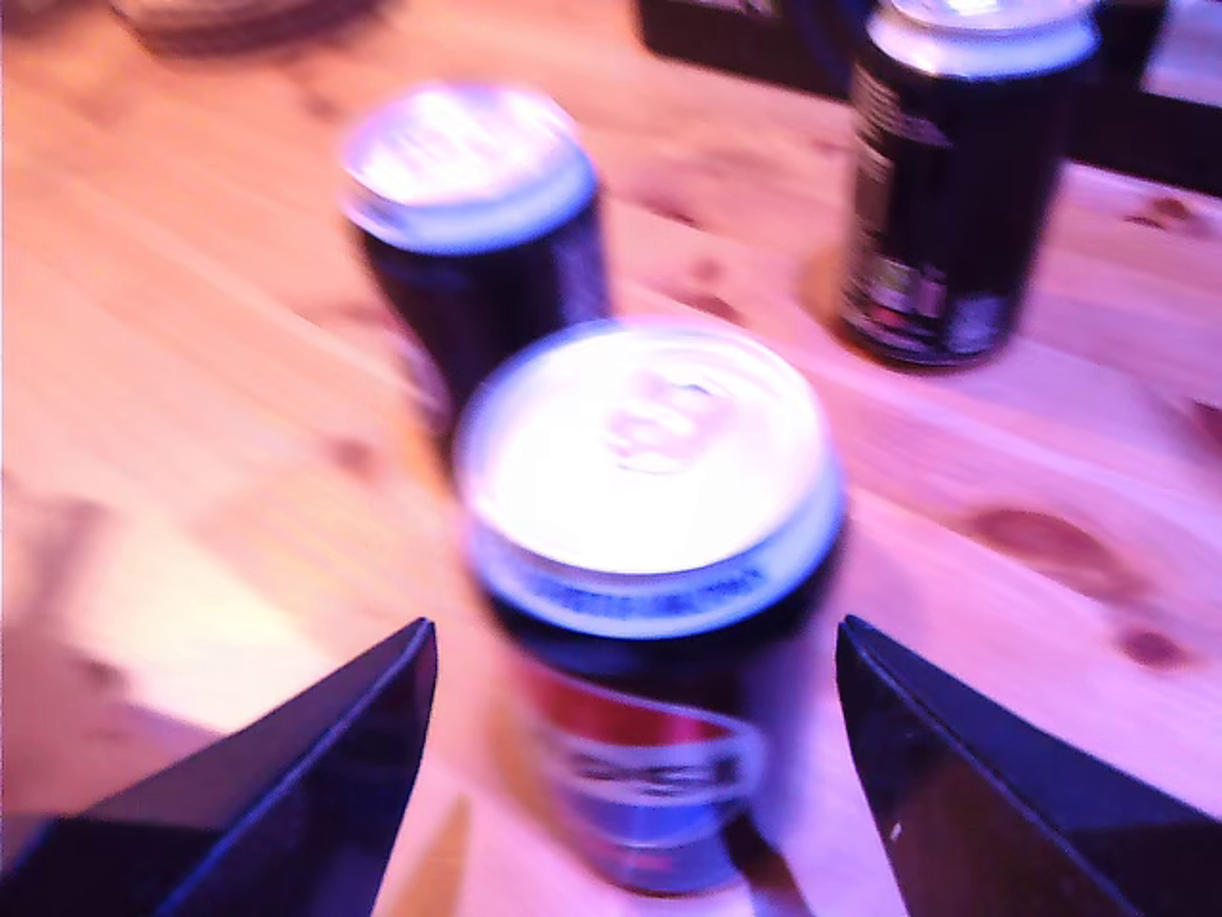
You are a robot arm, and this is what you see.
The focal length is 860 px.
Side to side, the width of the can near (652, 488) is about 0.050 m.
